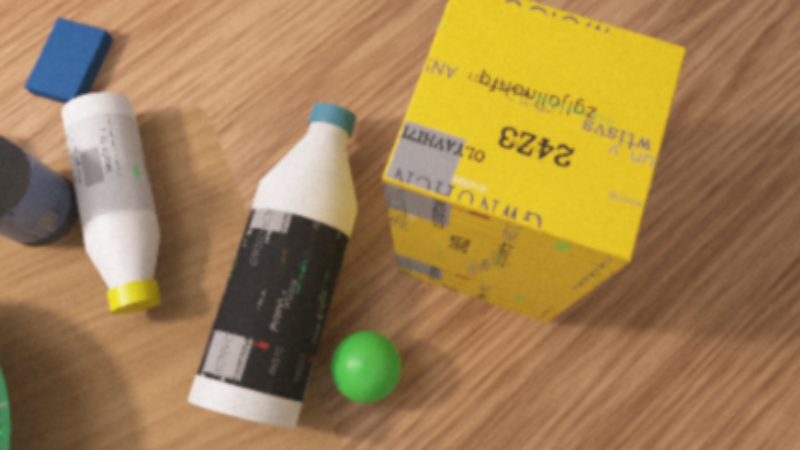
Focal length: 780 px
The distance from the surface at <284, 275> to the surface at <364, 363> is 70 millimeters.
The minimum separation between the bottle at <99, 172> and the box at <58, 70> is 14 millimeters.
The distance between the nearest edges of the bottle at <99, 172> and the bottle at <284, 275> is 42 millimeters.
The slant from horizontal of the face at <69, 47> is 0°.
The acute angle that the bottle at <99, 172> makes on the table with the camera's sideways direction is 73°.
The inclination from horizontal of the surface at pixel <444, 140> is 0°.
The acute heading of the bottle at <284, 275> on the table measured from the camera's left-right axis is 75°.
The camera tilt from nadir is 13°.
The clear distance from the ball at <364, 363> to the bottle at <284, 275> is 10 millimeters.
